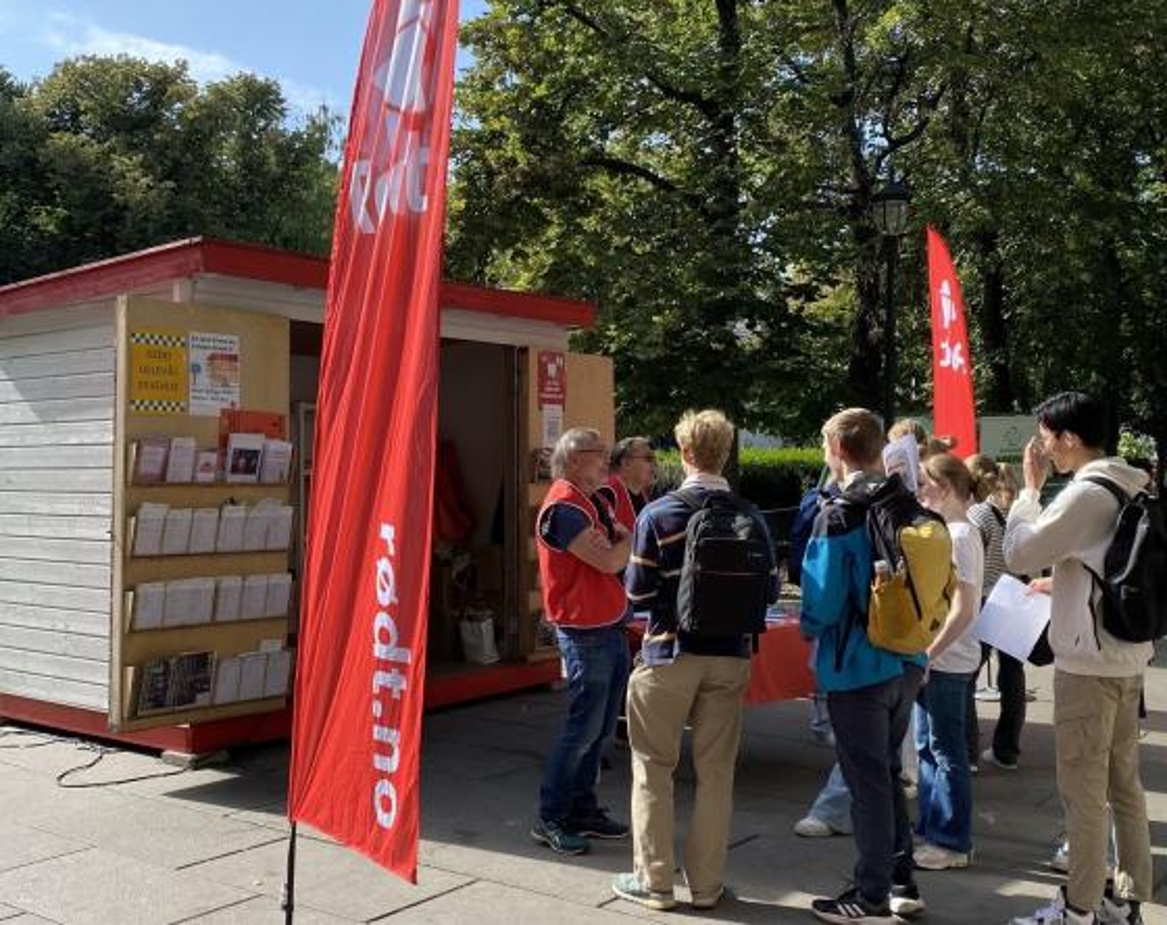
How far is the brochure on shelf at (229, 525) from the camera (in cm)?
665.2
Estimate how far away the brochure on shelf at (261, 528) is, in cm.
678.5
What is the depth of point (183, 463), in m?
6.402
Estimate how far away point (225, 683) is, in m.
6.613
